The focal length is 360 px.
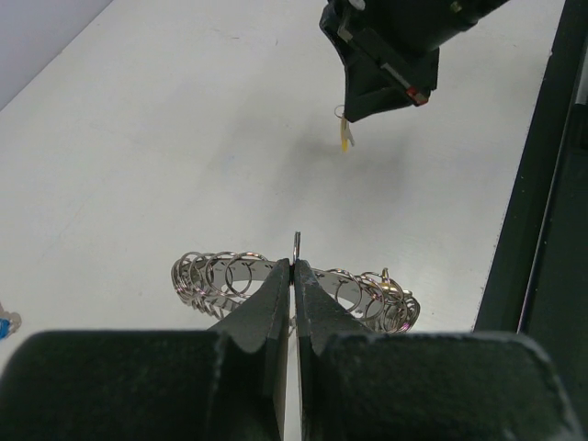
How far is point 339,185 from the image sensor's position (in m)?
0.394

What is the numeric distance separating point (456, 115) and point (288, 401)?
35.4cm

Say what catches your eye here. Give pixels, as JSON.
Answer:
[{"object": "grey ring", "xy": [220, 275]}]

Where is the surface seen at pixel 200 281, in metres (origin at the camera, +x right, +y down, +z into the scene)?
(-0.053, 0.031, 0.201)

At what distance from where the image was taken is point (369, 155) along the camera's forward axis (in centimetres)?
40.6

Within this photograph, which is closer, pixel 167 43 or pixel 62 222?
pixel 62 222

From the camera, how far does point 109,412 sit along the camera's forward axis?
0.030 m

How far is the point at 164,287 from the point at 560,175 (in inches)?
16.45

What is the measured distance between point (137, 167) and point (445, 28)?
1.223 ft

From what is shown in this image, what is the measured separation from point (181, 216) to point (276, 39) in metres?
0.304

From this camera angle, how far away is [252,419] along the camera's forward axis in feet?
0.197

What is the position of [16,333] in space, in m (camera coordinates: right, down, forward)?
(-0.292, 0.111, 0.371)

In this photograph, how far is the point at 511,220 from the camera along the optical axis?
35.0 centimetres

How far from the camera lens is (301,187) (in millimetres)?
400

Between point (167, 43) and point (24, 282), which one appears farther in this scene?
point (167, 43)

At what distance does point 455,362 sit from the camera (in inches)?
1.26

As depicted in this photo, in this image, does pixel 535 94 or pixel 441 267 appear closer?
pixel 441 267

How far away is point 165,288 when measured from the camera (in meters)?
0.370
